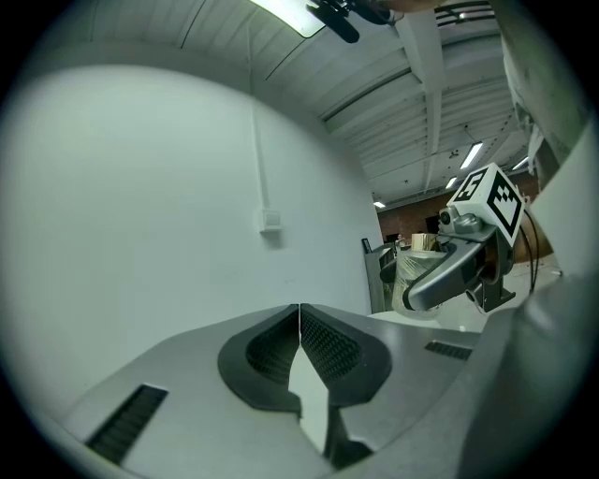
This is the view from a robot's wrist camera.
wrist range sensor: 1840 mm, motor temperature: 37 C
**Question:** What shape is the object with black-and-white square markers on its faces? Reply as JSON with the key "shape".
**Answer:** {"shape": "cube"}

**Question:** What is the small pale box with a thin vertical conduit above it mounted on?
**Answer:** The white wall

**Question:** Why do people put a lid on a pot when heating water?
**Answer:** To keep heat in so it boils faster

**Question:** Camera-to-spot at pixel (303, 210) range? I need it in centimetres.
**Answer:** 75.5

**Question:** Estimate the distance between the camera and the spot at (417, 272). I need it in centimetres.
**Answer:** 12.5

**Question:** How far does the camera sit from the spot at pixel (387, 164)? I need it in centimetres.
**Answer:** 246.8

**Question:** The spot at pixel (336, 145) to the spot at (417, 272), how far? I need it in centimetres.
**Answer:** 168.3

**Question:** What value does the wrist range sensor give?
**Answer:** 1840 mm

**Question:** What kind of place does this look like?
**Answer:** An indoor workshop or lab

